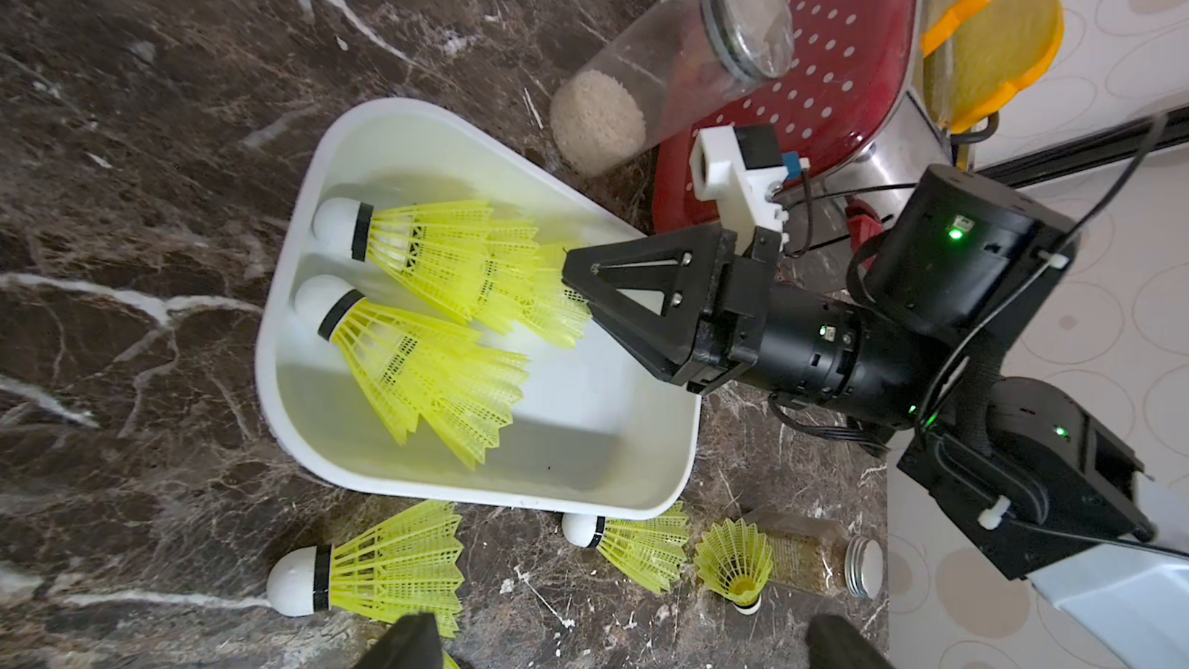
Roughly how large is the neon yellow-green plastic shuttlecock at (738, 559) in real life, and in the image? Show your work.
Physical span ≈ 5.9 cm
Edges: (716, 592), (758, 531)
Span in pixels = √((758 - 716)² + (592 - 531)²) = 74 px
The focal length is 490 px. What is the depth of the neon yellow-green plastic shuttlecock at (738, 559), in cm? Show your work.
Depth = focal length · physical span / span in pixels = 490 · 5.9 / 74 = 39.1 cm
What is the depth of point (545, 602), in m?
0.318
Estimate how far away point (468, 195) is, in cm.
27.3
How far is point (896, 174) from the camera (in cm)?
32.6
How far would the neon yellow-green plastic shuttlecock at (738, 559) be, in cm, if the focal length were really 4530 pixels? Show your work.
Depth = focal length · physical span / span in pixels = 4530 · 5.9 / 74 = 361.2 cm
